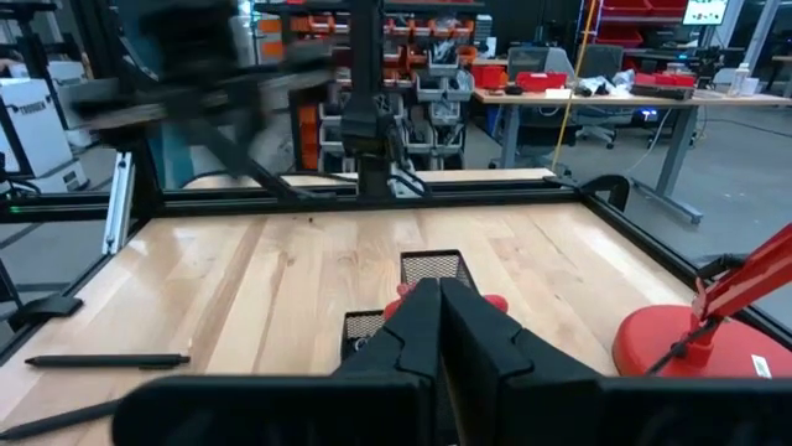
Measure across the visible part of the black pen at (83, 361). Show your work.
Real span ≈ 14.2 cm
Opposite edges: (26, 361), (188, 361)
Span in the image = 188 - 26 = 162 px
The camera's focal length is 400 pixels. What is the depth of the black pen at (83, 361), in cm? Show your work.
Distance from the camera = focal length × real span / span in the image = 400 × 14.2 / 162 = 35.1 cm
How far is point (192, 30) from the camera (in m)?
0.26
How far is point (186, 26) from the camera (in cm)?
26.1
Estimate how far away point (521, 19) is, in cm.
409.8
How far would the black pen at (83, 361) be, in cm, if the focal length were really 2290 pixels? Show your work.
Distance from the camera = focal length × real span / span in the image = 2290 × 14.2 / 162 = 200.7 cm
